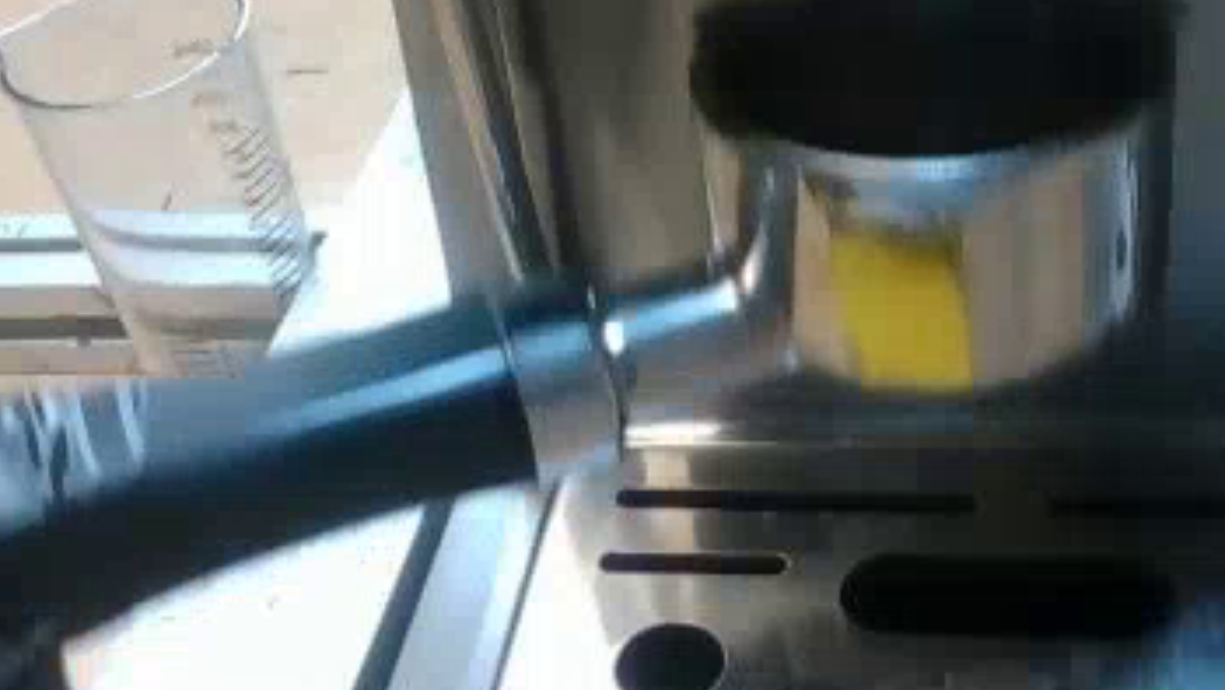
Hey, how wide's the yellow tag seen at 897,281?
Roughly 1.5 centimeters.
